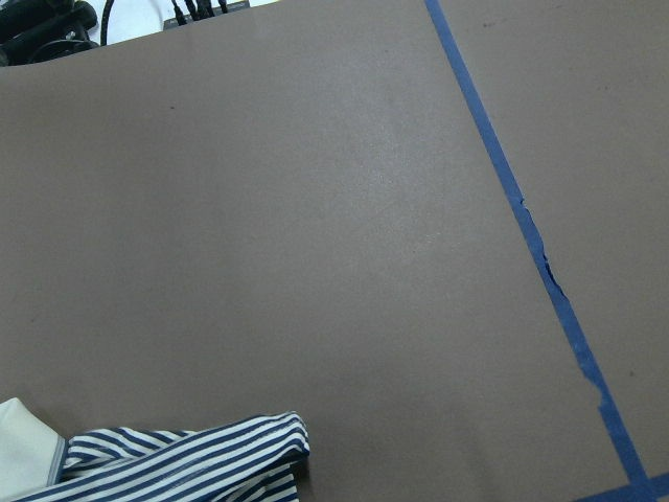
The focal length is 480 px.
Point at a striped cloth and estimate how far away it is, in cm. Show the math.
Position in the image: (235, 462)
Edges: (64, 457), (305, 457)
Size in pixels = 305 - 64 = 241 px
True size ≈ 13.8 cm
Depth = focal length · true size / size in pixels = 480 · 13.8 / 241 = 27.5 cm
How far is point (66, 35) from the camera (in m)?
0.50
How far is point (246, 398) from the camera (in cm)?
28.7
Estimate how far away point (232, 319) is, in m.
0.30
